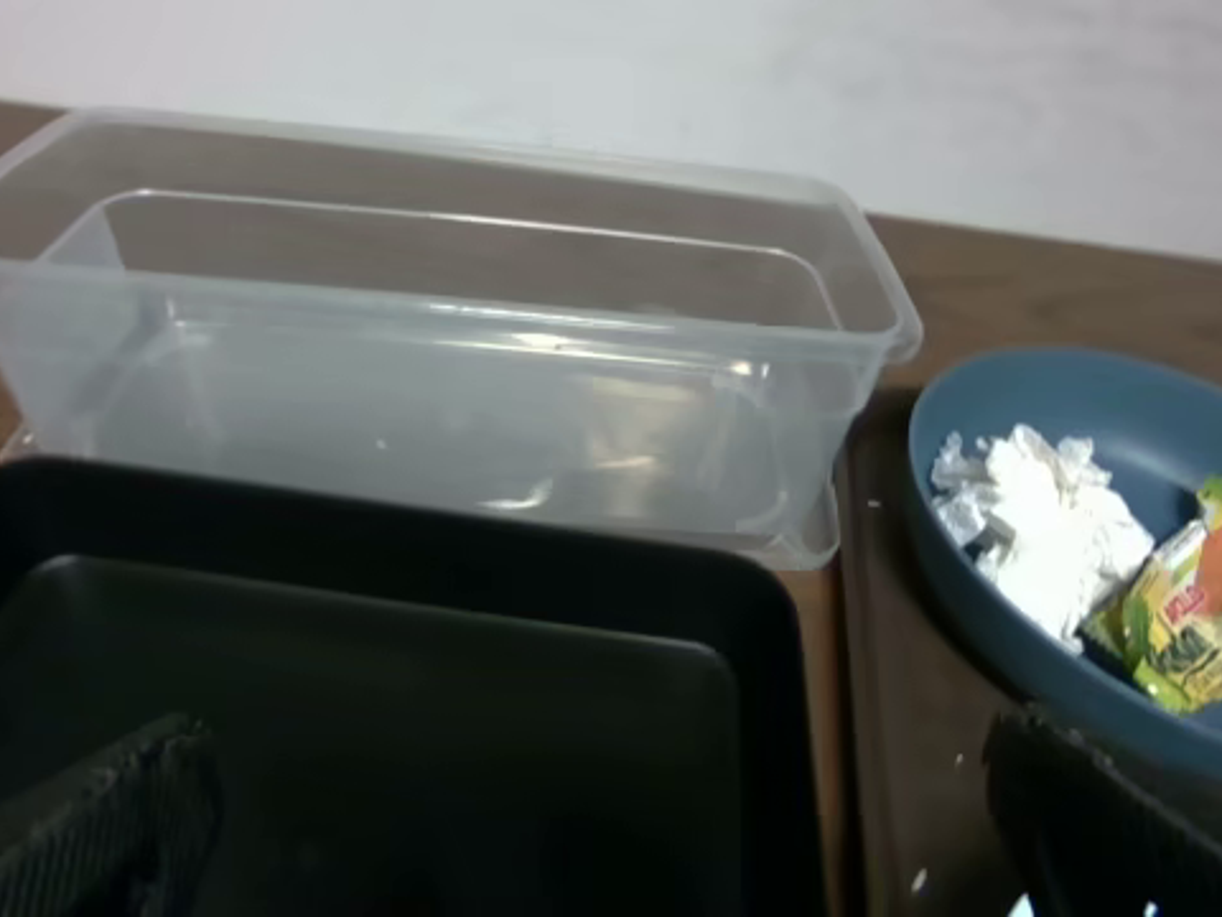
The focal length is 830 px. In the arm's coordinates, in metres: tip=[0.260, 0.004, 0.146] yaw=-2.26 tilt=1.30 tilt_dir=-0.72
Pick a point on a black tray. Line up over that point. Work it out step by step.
Black tray: pixel (495, 696)
Going straight down, the gripper lands: below the image
Gap right in the image ≈ -0.014 m
Gap up in the image ≈ 0.101 m
Image right, in the arm's axes = (cos(yaw), sin(yaw)) = (cos(-2.26), sin(-2.26)) = (-0.636, -0.772)
Image up, in the arm's axes = (-sin(yaw), cos(yaw)) = (0.772, -0.636)
Move = gap right × image right + gap up × image up = -0.014 × (-0.636, -0.772) + 0.101 × (0.772, -0.636) = (0.087, -0.053) m
Goal = tip + move = (0.260, 0.004) + (0.087, -0.053) = (0.347, -0.049) m
Length of the move = √(0.087² + (-0.053)²) = 0.102 m
Lined up before moving (within 0.02 m)? 0.102 ≥ 0.02, so no
